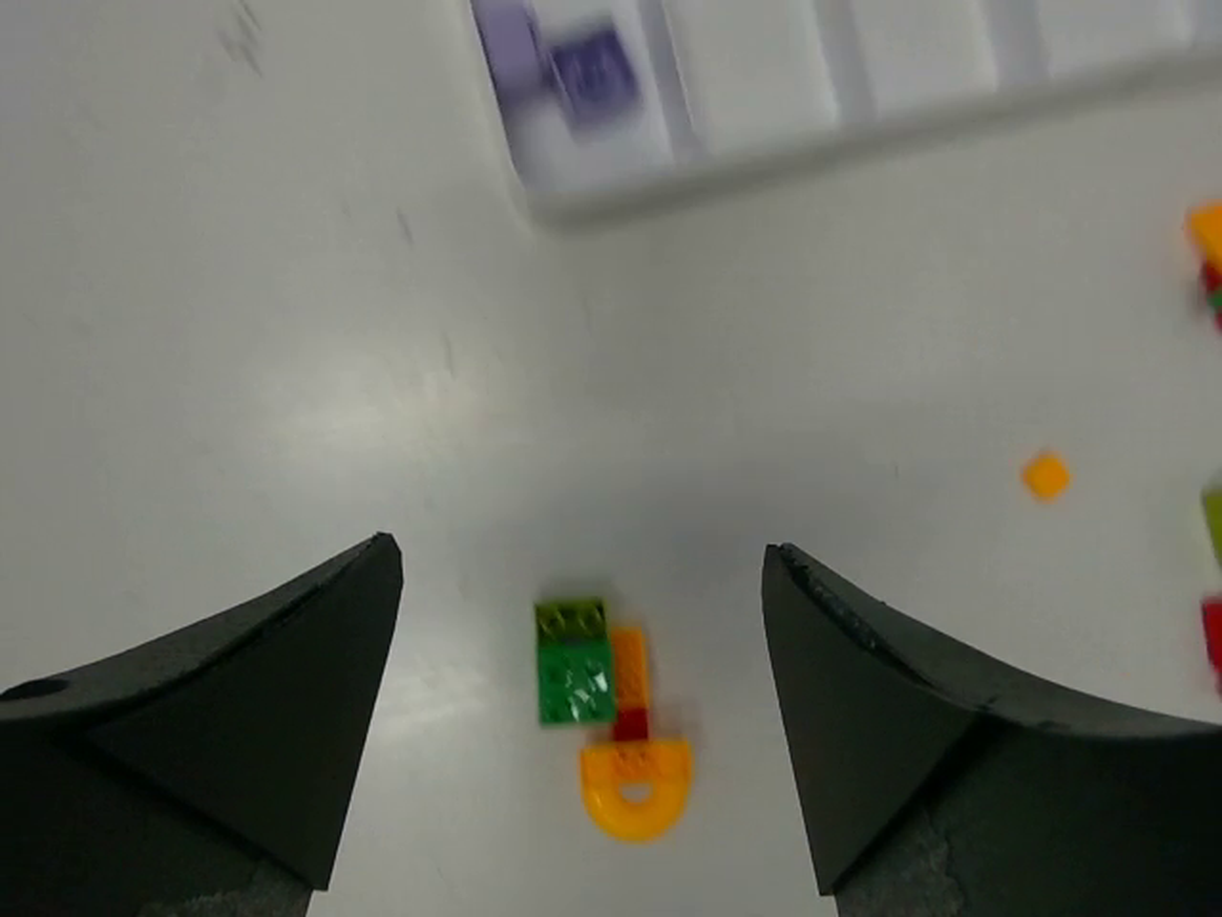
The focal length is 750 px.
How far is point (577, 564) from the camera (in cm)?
34.0
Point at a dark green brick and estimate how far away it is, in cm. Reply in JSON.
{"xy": [569, 660], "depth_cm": 30.3}
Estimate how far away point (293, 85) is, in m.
0.323
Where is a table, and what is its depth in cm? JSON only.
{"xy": [249, 287], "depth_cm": 32.4}
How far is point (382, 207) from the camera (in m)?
0.328
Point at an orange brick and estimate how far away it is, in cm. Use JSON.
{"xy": [631, 673], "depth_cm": 32.9}
